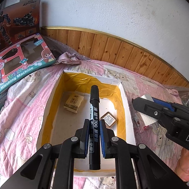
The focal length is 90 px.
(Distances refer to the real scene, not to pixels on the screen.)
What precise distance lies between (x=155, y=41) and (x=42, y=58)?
73.3cm

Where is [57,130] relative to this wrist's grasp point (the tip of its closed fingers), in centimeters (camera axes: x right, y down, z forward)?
(-12.6, 8.2, 14.3)

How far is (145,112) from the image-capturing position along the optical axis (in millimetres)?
101

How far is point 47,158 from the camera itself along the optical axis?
0.05 metres

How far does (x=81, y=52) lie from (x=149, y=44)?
1.646 ft

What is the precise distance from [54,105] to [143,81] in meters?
0.64

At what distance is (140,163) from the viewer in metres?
0.05

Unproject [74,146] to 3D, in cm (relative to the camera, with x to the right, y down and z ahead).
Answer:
(-1.9, 4.8, 7.0)

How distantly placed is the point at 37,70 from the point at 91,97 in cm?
39.1

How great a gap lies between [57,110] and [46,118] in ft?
0.36

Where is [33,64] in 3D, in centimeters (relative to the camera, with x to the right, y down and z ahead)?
(-31.8, -15.9, 36.7)

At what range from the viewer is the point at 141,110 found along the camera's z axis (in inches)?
4.23

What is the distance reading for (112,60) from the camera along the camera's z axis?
623 mm

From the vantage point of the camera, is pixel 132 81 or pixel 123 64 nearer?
pixel 132 81

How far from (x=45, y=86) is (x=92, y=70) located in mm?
303

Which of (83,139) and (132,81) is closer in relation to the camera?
(83,139)

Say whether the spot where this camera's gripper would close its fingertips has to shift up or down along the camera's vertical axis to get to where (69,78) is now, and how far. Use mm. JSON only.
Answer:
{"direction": "up", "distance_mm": 103}

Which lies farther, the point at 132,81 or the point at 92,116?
the point at 132,81

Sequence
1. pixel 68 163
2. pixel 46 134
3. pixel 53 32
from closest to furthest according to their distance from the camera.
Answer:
pixel 68 163 < pixel 46 134 < pixel 53 32

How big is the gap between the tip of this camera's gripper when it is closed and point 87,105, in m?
0.24

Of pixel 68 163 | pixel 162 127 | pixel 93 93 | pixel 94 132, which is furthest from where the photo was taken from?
pixel 162 127

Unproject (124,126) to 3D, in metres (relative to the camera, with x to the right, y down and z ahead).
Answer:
(0.089, 0.092, 0.239)

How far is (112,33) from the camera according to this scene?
480 millimetres

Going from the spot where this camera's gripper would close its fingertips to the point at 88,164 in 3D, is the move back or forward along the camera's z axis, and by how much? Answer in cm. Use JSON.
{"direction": "forward", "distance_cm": 8.7}

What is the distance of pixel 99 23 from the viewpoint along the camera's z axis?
43.7 centimetres

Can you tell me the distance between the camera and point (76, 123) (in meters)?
0.30

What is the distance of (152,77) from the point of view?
25.66 inches
